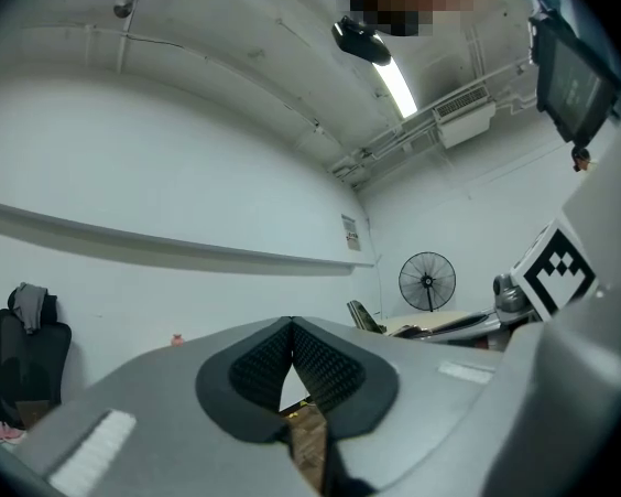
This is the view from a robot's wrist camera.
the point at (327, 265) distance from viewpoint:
217.8 cm.
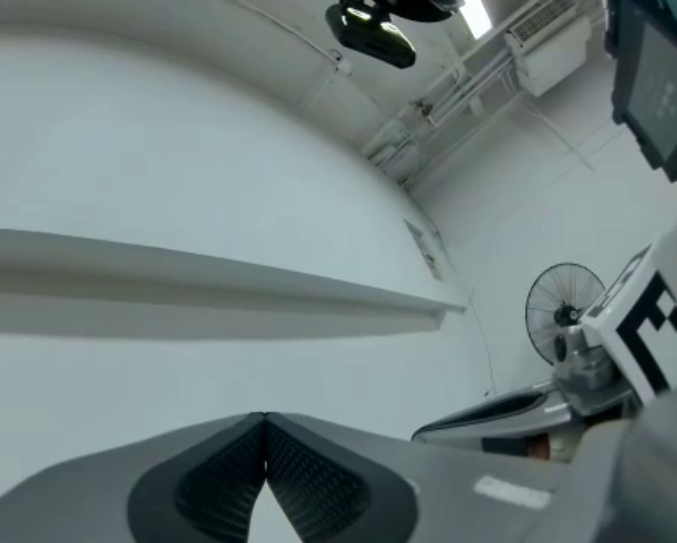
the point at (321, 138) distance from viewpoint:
176.6 cm.
